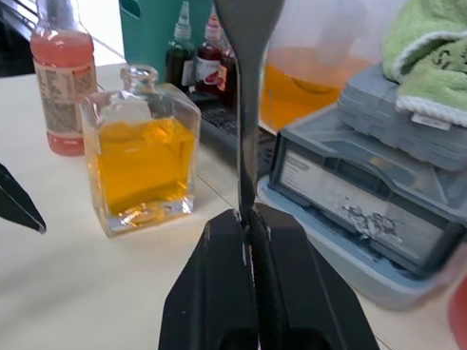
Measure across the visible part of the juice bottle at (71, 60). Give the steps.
Real size ≈ 5.8 cm
Endpoints: (34, 64), (93, 58)
Size in the image = sqrt((93 - 34)^2 + (64 - 58)^2) = 59 px
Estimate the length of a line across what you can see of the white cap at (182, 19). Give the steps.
Real size ≈ 4.1 cm
Endpoints: (182, 5), (182, 39)
Size in the image = 39 - 5 = 34 px
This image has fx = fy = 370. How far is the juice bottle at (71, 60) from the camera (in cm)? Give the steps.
Distance from the camera = focal length * real size / size in the image = 370 * 5.8 / 59 = 36.4 cm
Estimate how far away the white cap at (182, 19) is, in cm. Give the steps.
Distance from the camera = focal length * real size / size in the image = 370 * 4.1 / 34 = 44.6 cm
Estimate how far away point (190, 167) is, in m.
0.337
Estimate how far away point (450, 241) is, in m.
0.266
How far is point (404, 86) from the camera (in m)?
0.280
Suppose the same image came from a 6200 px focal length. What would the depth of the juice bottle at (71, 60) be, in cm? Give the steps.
Distance from the camera = focal length * real size / size in the image = 6200 * 5.8 / 59 = 609.5 cm
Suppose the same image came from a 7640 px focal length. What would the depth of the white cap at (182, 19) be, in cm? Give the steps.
Distance from the camera = focal length * real size / size in the image = 7640 * 4.1 / 34 = 921.3 cm
